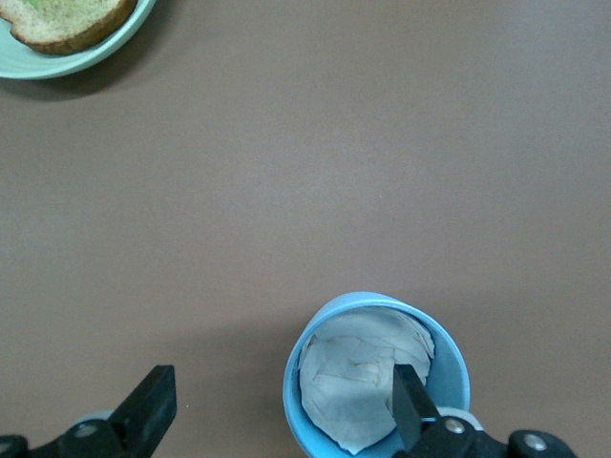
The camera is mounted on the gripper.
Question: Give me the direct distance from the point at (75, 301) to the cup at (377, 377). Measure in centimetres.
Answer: 22.1 cm or so.

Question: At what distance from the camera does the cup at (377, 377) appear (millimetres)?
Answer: The camera is 182 mm from the cup at (377, 377).

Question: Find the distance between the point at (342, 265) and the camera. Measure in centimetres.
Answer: The point at (342, 265) sits about 25.7 cm away.

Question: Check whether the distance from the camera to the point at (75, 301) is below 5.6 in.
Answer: no

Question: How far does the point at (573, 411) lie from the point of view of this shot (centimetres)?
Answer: 24.6 cm from the camera.

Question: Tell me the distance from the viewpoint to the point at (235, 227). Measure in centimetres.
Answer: 26.2 cm from the camera.

